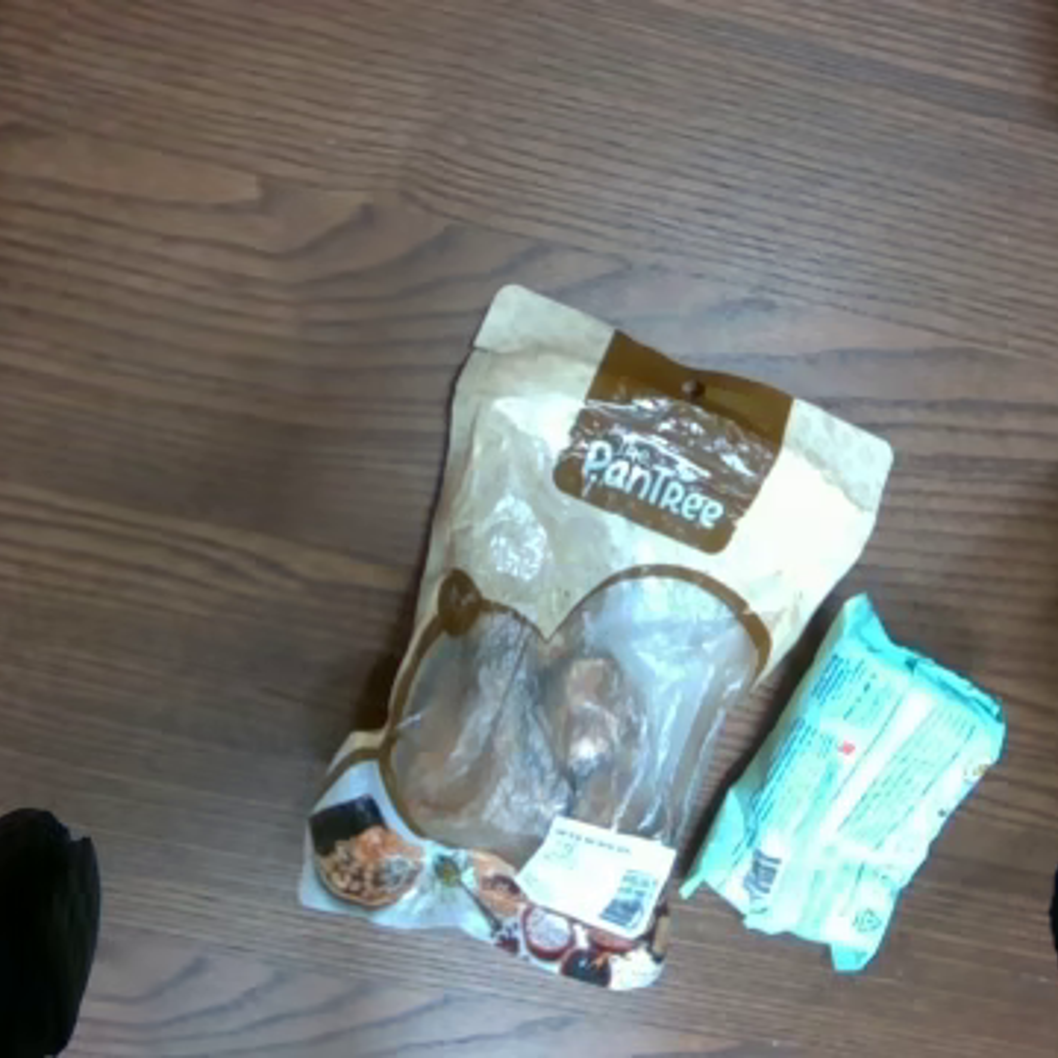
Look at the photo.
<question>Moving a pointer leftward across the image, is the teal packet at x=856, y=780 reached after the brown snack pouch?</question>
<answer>No.</answer>
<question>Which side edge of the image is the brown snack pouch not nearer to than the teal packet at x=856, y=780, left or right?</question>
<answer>Right.</answer>
